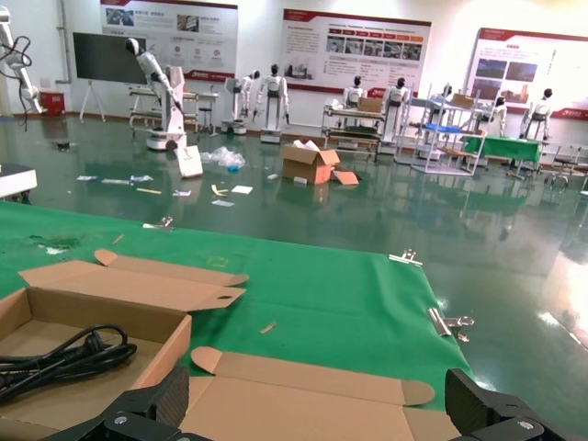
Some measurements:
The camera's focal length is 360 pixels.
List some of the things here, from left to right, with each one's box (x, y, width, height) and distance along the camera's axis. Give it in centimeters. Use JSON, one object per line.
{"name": "black power cable", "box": [0, 323, 137, 81], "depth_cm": 42.1}
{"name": "open brown cardboard box", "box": [0, 250, 248, 190], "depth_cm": 50.2}
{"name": "black power cable", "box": [0, 36, 32, 95], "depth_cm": 268.0}
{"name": "red box", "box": [40, 92, 25, 24], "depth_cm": 687.8}
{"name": "black display screen", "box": [74, 33, 72, 52], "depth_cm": 648.9}
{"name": "white wall poster", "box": [101, 0, 137, 82], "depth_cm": 638.1}
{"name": "white humanoid robot", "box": [126, 39, 77, 138], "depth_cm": 525.1}
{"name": "open brown cardboard box", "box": [180, 346, 279, 95], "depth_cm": 42.0}
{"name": "clear plastic bag", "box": [200, 146, 45, 23], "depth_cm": 518.1}
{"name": "white humanoid robot", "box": [221, 70, 39, 65], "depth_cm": 654.5}
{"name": "white humanoid robot", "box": [254, 64, 35, 79], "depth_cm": 638.0}
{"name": "open brown cardboard box", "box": [281, 145, 59, 40], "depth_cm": 445.2}
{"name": "white wall poster", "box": [281, 9, 150, 88], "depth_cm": 631.1}
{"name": "white humanoid robot", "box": [343, 75, 25, 33], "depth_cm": 640.6}
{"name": "white humanoid robot", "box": [381, 77, 29, 71], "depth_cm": 638.9}
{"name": "white metal rack", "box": [411, 85, 84, 91], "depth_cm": 640.1}
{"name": "white wall poster", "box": [467, 28, 121, 92], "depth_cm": 589.0}
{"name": "white humanoid robot", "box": [519, 88, 34, 53], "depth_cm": 593.0}

